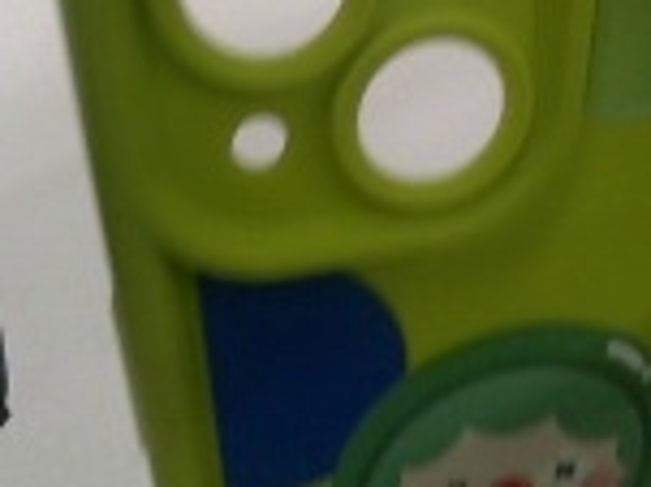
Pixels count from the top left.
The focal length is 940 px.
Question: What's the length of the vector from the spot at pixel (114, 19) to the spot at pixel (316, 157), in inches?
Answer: 0.8in

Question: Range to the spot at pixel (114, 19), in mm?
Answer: 68mm

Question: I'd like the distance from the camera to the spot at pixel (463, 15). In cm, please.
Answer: 7.4cm

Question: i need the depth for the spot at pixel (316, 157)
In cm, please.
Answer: 7.7cm

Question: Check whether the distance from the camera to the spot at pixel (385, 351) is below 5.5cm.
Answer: no

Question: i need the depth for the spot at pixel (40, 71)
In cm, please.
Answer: 25.2cm

